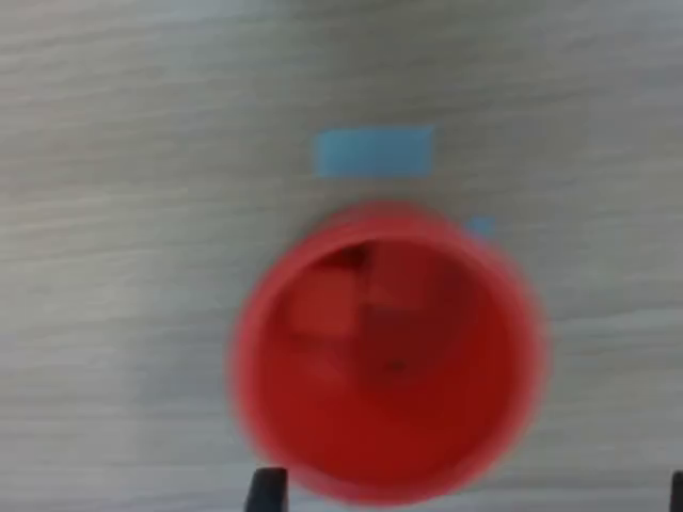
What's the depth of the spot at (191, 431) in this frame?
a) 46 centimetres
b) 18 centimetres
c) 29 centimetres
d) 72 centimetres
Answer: c
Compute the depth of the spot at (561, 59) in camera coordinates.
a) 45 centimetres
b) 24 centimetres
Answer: b
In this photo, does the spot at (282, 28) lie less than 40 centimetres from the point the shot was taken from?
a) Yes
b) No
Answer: a
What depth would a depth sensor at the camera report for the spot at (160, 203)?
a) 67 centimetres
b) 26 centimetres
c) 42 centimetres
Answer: b
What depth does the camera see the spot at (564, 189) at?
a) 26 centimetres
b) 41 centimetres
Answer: a
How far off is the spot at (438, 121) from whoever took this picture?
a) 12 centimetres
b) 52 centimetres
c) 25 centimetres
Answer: c
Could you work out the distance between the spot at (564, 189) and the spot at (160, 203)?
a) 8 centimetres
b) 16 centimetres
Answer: b
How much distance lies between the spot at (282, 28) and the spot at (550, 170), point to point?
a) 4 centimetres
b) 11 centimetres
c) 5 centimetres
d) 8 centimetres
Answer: b
